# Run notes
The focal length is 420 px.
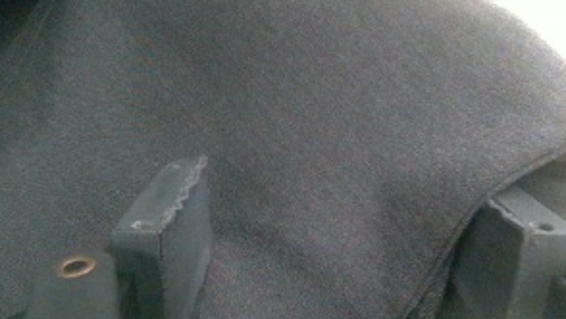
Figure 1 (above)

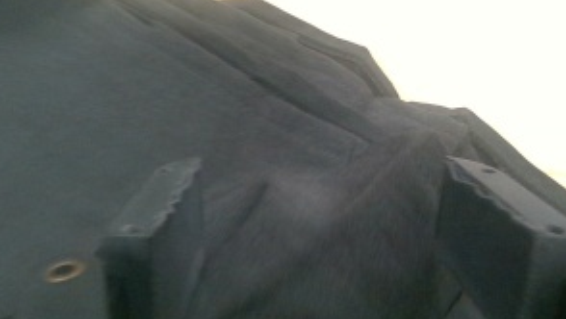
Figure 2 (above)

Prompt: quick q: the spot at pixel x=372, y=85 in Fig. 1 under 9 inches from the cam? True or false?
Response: True

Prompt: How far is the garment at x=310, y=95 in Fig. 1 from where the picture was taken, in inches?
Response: About 4.6 inches

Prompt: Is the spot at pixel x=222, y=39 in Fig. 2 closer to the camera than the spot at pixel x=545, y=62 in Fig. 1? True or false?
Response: False

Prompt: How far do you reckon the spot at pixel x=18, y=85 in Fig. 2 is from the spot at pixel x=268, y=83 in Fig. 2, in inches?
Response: About 5.2 inches

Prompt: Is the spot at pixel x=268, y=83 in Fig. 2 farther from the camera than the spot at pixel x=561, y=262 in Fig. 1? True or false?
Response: True

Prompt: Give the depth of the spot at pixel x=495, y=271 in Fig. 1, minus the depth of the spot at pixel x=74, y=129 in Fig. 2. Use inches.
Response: -5.1 inches

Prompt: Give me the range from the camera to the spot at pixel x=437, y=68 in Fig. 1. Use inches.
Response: About 4.1 inches

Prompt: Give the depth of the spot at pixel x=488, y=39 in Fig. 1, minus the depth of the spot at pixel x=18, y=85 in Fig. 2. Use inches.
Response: -4.5 inches

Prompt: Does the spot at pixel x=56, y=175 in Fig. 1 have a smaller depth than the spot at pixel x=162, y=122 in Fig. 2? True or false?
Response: True

